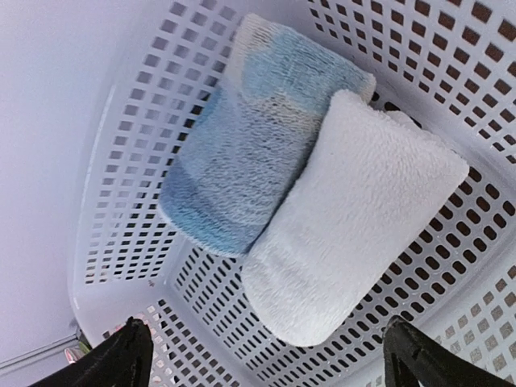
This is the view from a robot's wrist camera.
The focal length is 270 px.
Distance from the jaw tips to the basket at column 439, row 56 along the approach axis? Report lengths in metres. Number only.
0.041
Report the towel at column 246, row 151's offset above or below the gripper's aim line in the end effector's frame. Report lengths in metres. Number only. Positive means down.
-0.051
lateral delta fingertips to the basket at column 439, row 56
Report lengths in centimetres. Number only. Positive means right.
+7.2
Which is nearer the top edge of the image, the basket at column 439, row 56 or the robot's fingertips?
The basket at column 439, row 56.
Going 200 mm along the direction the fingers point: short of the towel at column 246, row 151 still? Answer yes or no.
No.
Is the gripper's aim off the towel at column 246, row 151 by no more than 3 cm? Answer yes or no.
No.
